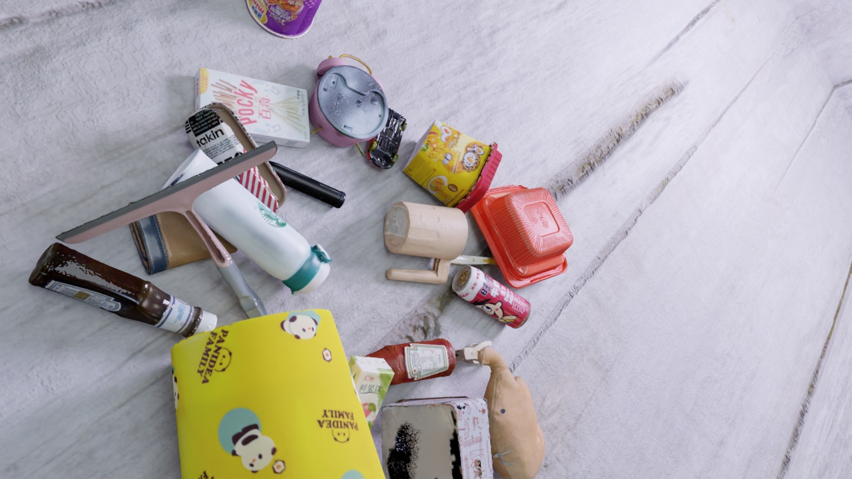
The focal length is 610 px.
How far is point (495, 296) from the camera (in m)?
0.974
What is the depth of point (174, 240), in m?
0.746
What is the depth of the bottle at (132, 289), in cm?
68.7
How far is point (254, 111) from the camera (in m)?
0.844
